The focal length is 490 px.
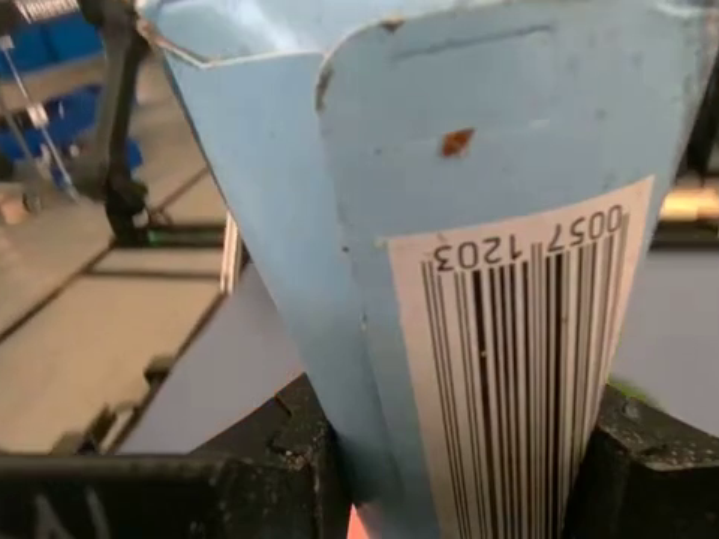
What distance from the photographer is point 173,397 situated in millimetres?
552

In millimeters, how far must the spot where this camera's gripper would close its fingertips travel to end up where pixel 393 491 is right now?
41

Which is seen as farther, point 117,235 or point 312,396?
point 117,235

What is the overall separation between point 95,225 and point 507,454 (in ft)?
11.80

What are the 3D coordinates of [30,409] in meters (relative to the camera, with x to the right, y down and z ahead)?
(-1.202, 0.513, 1.818)

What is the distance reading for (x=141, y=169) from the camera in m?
3.89

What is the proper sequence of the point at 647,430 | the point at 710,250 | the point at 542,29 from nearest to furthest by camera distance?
the point at 542,29
the point at 647,430
the point at 710,250

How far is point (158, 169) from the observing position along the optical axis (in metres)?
3.84

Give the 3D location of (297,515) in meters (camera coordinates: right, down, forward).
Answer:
(-0.007, 0.028, 0.054)

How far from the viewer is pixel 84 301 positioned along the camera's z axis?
242.5cm

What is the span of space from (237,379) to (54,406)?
1.63m

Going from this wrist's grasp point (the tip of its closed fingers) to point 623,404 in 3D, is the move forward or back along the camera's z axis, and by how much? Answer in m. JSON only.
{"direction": "back", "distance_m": 0.040}

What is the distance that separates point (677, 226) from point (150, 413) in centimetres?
73.9

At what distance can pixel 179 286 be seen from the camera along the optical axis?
2.42 metres

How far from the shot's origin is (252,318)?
656 millimetres

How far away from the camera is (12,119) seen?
11.763 ft

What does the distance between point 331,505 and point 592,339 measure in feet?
0.14

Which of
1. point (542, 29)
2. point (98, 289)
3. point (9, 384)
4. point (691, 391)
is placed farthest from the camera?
point (98, 289)

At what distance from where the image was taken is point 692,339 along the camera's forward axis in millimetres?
518

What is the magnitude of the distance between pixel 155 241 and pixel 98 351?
1.46m

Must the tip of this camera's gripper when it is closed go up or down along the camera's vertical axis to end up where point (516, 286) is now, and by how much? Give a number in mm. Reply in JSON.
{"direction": "up", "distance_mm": 17}

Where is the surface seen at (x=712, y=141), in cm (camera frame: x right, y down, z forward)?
(186.9, -67.9, 245.4)

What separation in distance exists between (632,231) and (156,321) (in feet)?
7.68

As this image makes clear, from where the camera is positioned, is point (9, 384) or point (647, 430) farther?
point (9, 384)

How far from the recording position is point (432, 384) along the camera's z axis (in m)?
0.06

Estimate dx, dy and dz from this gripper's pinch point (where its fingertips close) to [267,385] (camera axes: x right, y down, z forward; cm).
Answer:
(-11.9, 11.1, 43.9)

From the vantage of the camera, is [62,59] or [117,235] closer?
[117,235]
